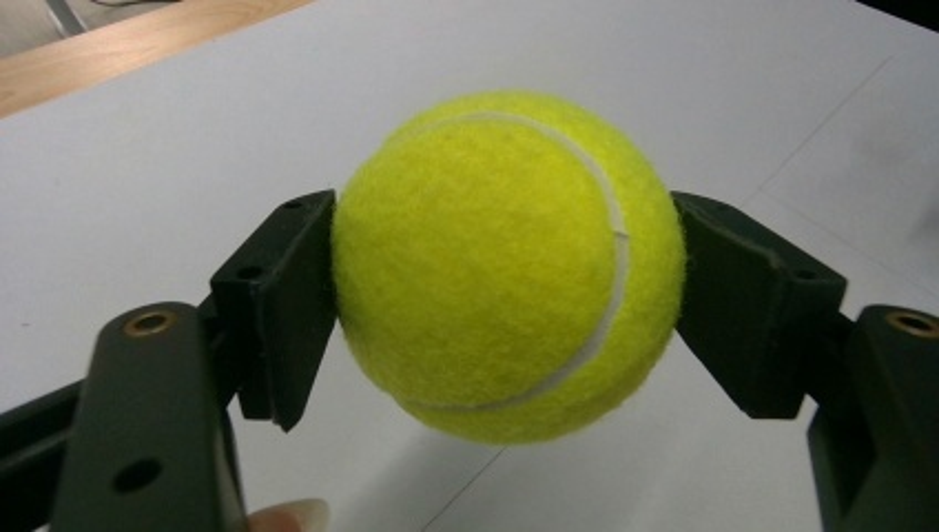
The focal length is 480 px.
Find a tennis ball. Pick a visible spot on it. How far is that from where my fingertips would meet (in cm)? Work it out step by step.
Where the fingertips would meet: at (490, 245), depth: about 10.8 cm
Tennis ball: at (510, 247), depth: about 7.9 cm
Ahead = object depth - fingertip depth = 7.9 - 10.8 = -2.9 cm
Right of the fingertips: about 0.2 cm
Down from the fingertips: about 0.2 cm
Straight-line distance = sqrt(ahead^2 + right^2 + down^2) = sqrt((-2.9)^2 + 0.2^2 + 0.2^2) = 2.9 cm
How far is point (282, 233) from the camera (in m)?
0.088
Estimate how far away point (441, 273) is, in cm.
8.2
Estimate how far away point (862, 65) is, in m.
0.324
